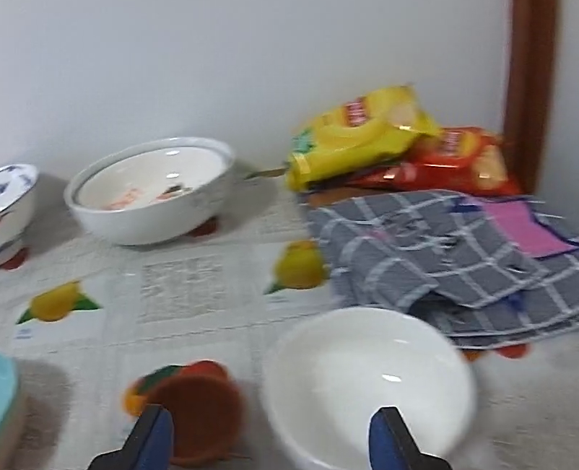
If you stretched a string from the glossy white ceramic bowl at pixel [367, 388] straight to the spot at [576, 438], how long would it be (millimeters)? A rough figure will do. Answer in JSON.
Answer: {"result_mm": 165}
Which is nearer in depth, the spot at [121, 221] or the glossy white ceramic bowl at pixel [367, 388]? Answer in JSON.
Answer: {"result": "glossy white ceramic bowl at pixel [367, 388]"}
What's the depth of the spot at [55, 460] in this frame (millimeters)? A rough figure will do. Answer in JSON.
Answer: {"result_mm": 255}
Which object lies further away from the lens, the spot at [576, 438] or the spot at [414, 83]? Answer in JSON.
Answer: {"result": "spot at [414, 83]"}
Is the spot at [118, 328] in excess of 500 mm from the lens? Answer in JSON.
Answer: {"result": false}
